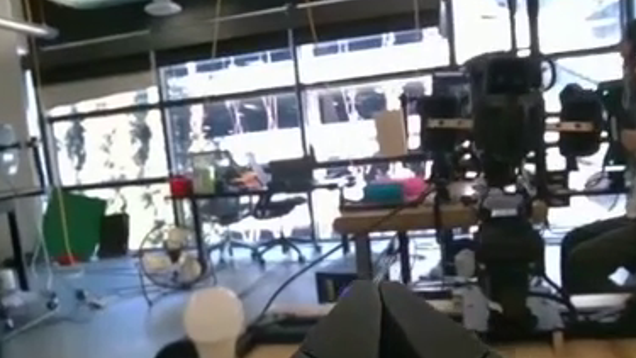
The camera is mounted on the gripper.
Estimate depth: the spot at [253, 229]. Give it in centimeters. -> 460.8
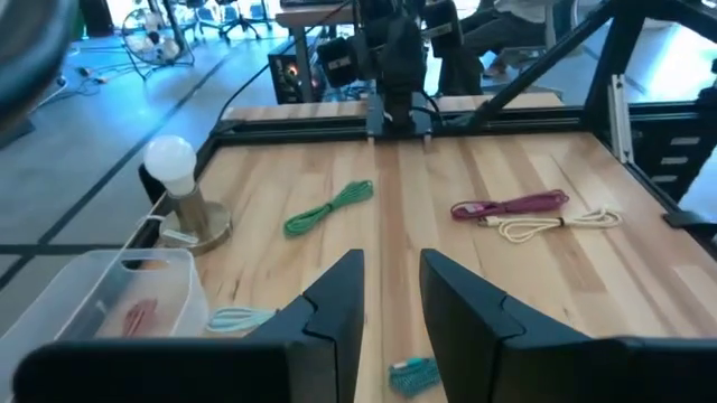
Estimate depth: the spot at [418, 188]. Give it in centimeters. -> 57.6
